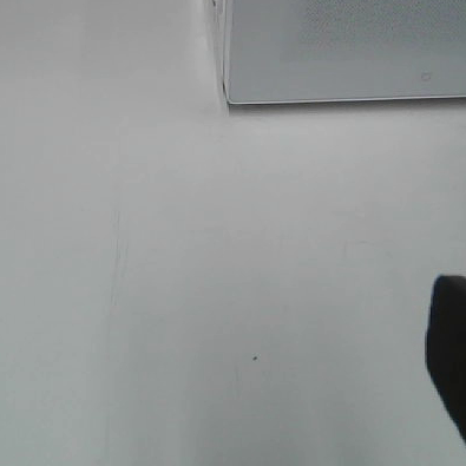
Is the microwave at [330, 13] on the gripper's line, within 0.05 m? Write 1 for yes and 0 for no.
0
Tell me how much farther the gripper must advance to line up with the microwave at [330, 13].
14.7 in
